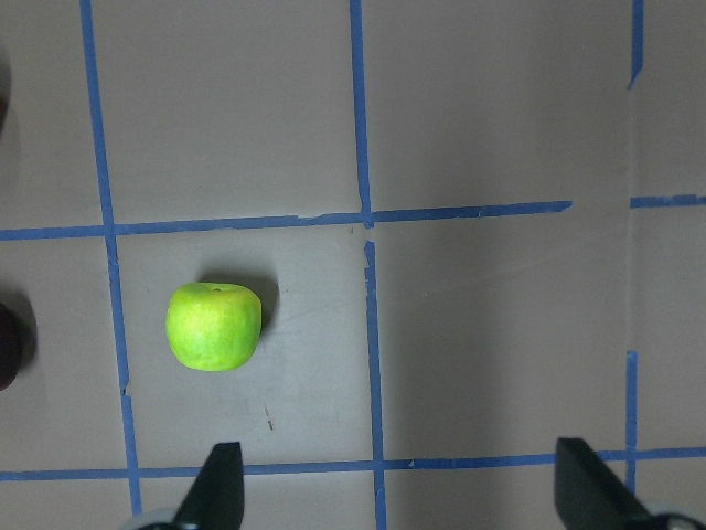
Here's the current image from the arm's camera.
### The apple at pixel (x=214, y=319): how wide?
approx. 76 mm

